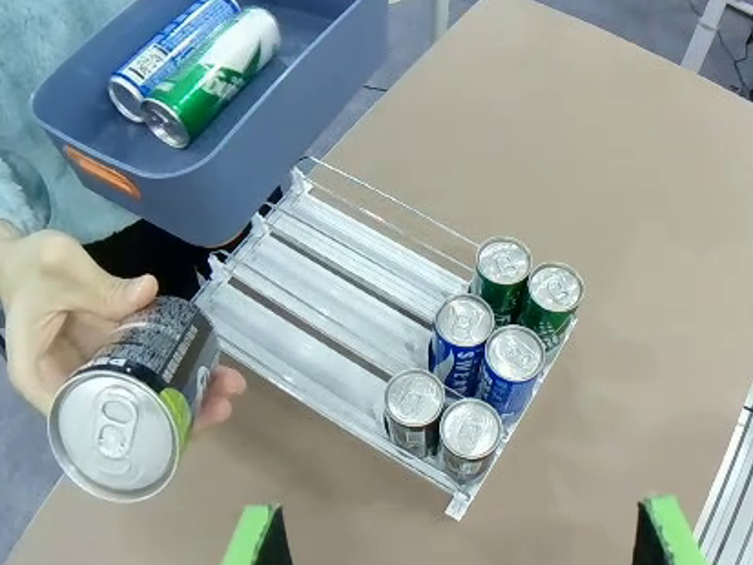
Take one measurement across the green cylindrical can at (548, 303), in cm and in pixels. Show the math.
True size ~ 4.6 cm
Opposite edges: (527, 294), (574, 316)
Apparent size = sqrt((574 - 527)**2 + (316 - 294)**2) = 52 px
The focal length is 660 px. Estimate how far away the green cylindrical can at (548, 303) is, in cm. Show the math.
Distance from the camera = focal length * true size / apparent size = 660 * 4.6 / 52 = 58.4 cm
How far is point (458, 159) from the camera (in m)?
0.822
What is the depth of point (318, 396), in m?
0.663
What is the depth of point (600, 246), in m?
0.779
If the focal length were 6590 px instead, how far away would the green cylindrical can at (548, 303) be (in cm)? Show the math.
Distance from the camera = focal length * true size / apparent size = 6590 * 4.6 / 52 = 583.0 cm
